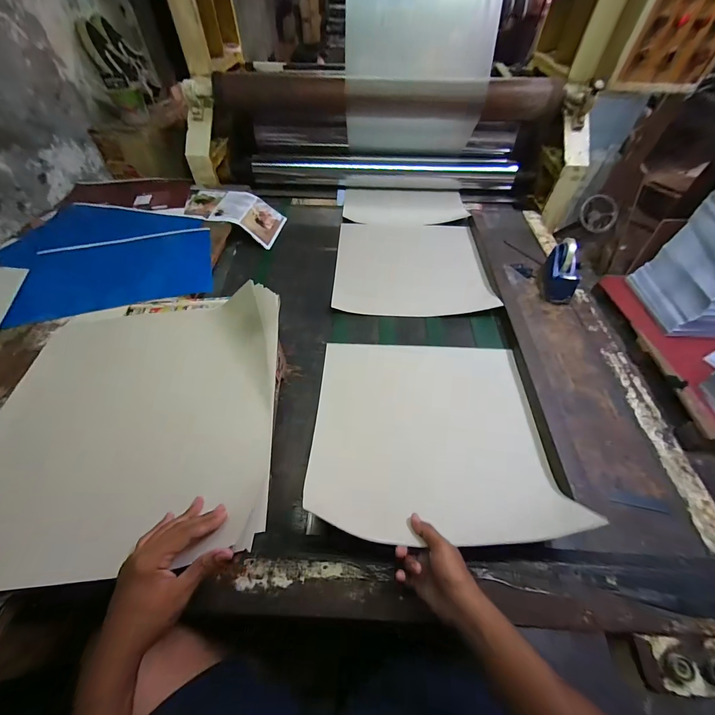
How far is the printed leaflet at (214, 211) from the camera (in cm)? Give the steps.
Endpoints: (158, 210), (270, 248)
Physical span ≈ 39.3 cm
Span in pixels = √((270 - 158)² + (248 - 210)²) = 118 px
Focal length ≈ 320 px
Distance from the camera = focal length × physical span / span in pixels = 320 × 39.3 / 118 = 106.6 cm
